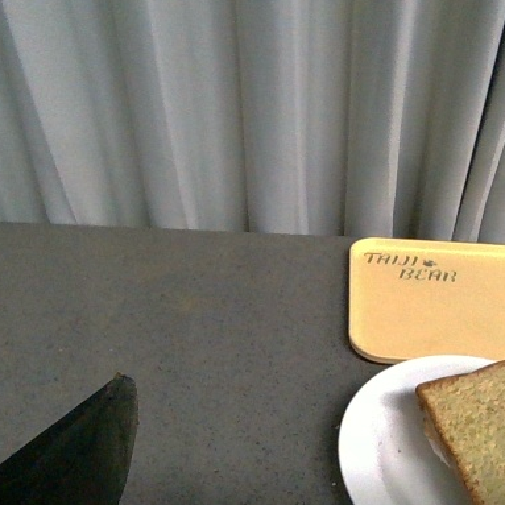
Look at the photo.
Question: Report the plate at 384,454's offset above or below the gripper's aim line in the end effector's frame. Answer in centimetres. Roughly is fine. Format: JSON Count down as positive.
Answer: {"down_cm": 22}

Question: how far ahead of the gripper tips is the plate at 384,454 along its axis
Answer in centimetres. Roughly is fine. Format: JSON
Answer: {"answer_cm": 18}

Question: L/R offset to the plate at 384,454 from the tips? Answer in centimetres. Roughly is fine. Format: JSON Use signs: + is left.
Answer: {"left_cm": -5}

